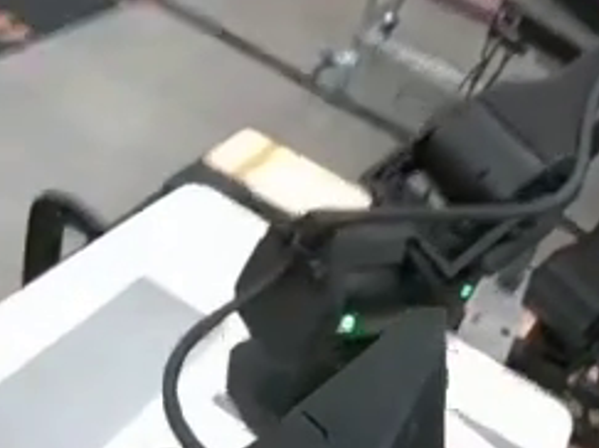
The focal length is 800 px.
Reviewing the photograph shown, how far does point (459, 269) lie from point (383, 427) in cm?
31.5

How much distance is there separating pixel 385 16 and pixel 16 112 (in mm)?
1163

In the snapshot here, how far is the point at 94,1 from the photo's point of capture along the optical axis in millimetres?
2635

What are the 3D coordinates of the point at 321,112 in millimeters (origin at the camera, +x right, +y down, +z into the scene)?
(76, -349, 2519)

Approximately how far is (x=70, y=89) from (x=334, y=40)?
3.262 feet

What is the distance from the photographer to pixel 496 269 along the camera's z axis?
14.93 inches

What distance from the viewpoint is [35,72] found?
228.9 centimetres

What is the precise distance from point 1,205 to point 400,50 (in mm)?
1295

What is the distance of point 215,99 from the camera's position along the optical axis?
2.41 metres

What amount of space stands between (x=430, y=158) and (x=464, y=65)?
91.25 inches

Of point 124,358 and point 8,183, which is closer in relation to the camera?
point 124,358

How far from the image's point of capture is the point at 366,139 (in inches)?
96.87

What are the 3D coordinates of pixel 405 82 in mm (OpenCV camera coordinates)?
(357, -474, 2653)

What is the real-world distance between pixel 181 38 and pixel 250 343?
2.31 metres

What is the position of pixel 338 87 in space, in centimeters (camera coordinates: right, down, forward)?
(13.5, -44.6, 262.7)

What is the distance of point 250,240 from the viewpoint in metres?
0.71

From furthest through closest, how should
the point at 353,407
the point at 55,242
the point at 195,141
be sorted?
the point at 195,141
the point at 55,242
the point at 353,407

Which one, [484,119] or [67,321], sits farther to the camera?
[67,321]

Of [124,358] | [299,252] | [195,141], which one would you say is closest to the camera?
[299,252]

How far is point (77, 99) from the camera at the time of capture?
224.7 centimetres

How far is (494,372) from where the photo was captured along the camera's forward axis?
0.65 m

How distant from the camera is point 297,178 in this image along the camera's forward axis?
0.85m

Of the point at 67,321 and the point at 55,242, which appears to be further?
the point at 55,242
